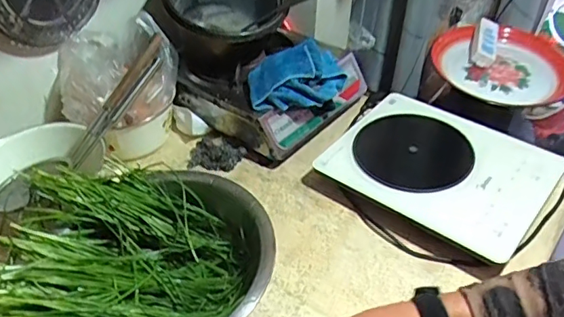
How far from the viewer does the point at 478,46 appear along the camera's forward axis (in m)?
1.292

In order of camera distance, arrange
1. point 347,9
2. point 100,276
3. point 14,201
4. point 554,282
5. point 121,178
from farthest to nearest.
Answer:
1. point 347,9
2. point 14,201
3. point 121,178
4. point 100,276
5. point 554,282

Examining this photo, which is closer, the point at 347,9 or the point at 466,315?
the point at 466,315

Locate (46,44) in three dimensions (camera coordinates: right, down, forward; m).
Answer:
(-0.409, -0.198, 0.902)

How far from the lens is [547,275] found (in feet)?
1.299

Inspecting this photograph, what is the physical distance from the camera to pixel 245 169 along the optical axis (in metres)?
0.961

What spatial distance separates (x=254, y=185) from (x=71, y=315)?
1.306ft

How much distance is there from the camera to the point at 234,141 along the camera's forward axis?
1.001 meters

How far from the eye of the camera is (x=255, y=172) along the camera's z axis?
96.2 cm

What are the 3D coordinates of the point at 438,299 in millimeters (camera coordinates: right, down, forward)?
(124, 112, 413)

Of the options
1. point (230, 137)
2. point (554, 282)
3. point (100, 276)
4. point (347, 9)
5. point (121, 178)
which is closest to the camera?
point (554, 282)

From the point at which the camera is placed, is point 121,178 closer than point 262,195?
Yes

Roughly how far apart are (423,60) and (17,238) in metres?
0.936

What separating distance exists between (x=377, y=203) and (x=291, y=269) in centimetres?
17.6

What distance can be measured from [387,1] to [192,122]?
513 millimetres

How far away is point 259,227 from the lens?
2.449 feet

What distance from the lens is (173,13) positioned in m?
0.925

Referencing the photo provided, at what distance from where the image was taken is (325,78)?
3.156ft

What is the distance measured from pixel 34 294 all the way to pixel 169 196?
24.1 cm

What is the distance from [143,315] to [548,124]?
1.793m

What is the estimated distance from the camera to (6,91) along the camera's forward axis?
88.7 cm

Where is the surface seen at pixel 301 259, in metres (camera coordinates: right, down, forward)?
(0.030, 0.158, 0.816)

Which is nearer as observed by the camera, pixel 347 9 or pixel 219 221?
pixel 219 221
